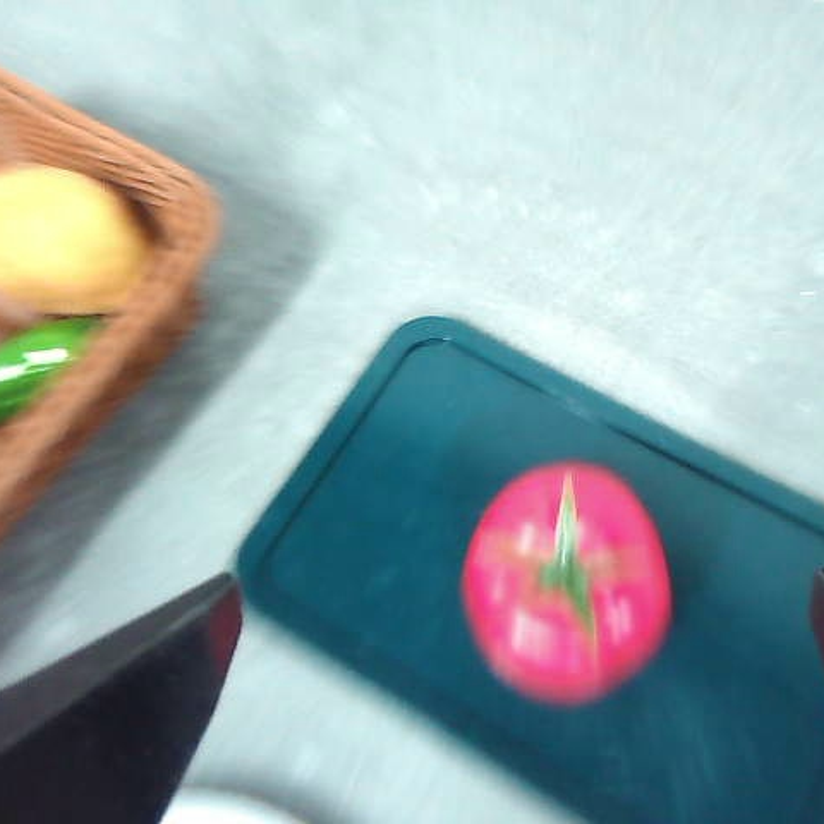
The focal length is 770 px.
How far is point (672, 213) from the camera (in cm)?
39.2
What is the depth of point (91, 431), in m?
0.354
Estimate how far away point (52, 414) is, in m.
0.297
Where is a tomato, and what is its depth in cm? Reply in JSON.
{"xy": [567, 582], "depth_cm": 26.0}
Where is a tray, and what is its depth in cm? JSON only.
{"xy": [393, 517], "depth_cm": 33.9}
